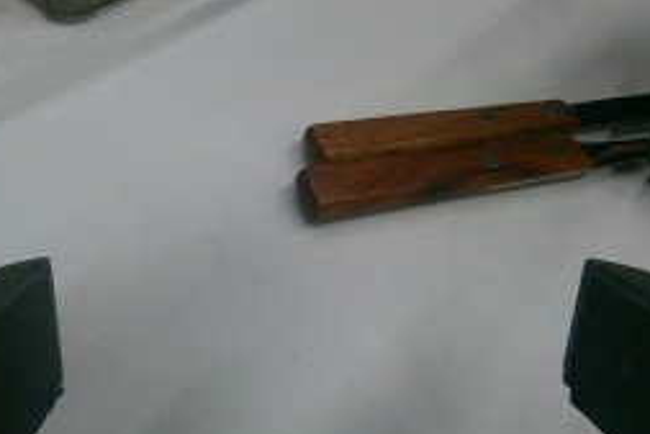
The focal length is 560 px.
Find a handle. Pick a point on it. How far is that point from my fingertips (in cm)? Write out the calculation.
Where the fingertips would meet: at (309, 280), depth ≈ 11.4 cm
Handle: at (342, 188), depth ≈ 16.2 cm
Ahead = object depth - fingertip depth = 16.2 - 11.4 = 4.8 cm
Right of the fingertips ≈ 1.4 cm
Down from the fingertips ≈ -2.3 cm
Total distance = √(ahead² + right² + down²) = √(4.8² + 1.4² + (-2.3)²) = 5.5 cm
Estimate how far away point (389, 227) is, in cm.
16.6
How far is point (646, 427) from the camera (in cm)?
7.4
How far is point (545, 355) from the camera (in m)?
0.147
